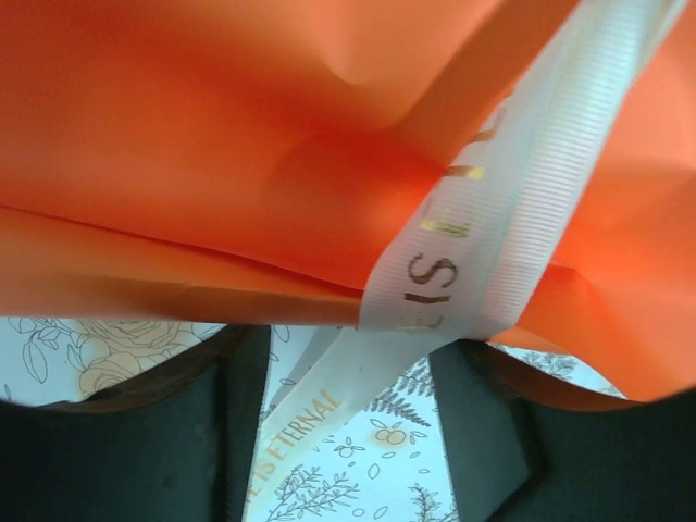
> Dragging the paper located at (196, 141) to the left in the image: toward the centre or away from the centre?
Away from the centre.
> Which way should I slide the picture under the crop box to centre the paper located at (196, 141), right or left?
Right.
